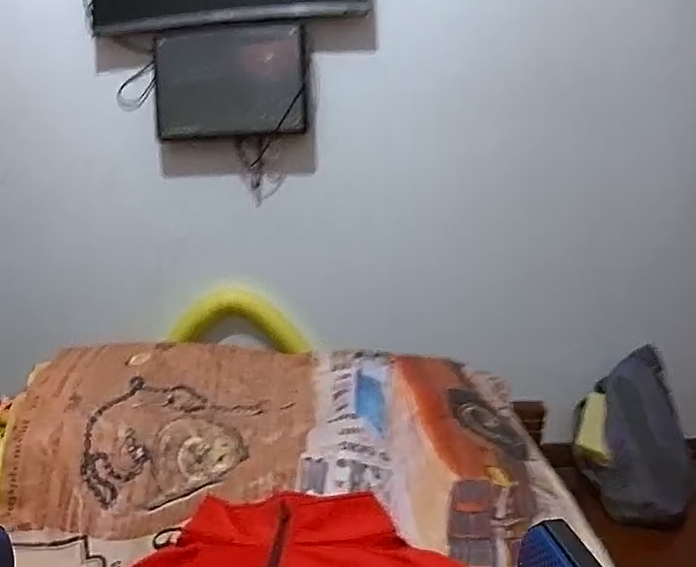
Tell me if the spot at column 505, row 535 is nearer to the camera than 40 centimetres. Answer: no
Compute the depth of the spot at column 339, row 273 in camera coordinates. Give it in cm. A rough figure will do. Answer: 156 centimetres
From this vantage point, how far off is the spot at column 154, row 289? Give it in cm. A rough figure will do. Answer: 156 centimetres
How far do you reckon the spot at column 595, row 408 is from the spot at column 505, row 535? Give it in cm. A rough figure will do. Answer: 104 centimetres
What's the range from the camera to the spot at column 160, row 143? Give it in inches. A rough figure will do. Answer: 58 inches
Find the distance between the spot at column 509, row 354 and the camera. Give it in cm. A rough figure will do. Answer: 162 centimetres
